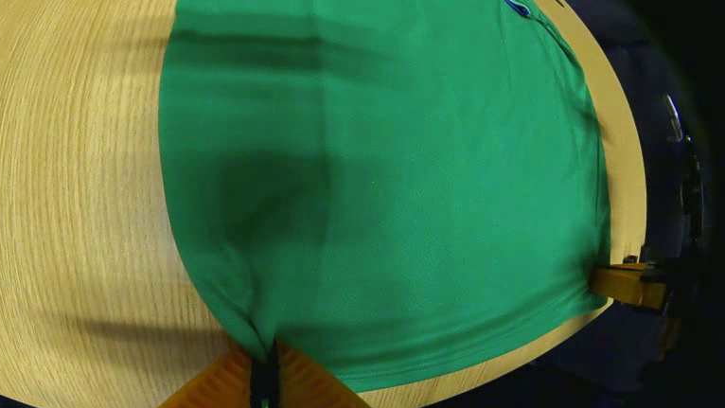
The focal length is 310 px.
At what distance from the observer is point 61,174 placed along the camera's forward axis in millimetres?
82

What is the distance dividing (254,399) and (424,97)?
0.590 ft

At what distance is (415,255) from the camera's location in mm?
159

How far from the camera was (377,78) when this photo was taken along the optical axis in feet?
0.481

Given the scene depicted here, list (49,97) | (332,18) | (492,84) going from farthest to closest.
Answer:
(492,84)
(332,18)
(49,97)

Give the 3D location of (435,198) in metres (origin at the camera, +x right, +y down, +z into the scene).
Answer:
(0.041, -0.004, 0.163)

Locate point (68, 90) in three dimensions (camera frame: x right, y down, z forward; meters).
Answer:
(-0.127, -0.067, 0.081)

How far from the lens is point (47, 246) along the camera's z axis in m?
0.077

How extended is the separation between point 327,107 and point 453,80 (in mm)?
91

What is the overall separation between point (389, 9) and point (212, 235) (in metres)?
0.179

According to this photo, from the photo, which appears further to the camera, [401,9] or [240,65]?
[401,9]

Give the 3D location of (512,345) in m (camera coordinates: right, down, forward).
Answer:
(0.142, 0.129, 0.214)

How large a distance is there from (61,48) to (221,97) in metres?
0.102

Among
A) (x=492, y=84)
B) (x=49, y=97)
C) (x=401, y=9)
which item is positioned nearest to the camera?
(x=49, y=97)

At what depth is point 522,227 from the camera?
0.204m

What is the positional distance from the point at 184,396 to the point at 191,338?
0.134ft

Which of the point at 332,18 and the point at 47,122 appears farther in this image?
the point at 332,18

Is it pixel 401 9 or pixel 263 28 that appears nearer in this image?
pixel 263 28

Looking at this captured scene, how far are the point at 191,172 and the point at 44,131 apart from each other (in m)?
0.082

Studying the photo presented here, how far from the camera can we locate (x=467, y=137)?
0.571 feet

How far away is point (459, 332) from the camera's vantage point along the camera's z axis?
18.0cm

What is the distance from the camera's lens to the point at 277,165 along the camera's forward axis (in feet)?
0.412

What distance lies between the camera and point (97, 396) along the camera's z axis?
0.268 feet
